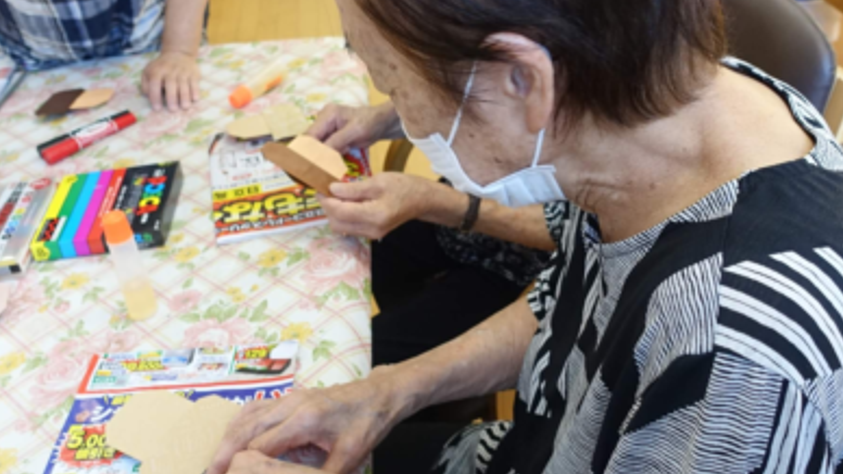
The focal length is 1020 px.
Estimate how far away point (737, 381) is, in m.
0.57
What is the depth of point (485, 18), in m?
0.58
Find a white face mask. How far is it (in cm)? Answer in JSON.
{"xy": [496, 190], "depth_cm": 70.7}
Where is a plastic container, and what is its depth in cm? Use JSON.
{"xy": [129, 268], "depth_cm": 89.0}
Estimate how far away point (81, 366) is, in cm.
84.9
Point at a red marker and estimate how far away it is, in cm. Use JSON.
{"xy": [83, 138], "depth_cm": 114.5}
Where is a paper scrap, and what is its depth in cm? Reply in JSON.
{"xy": [170, 435], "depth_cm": 76.7}
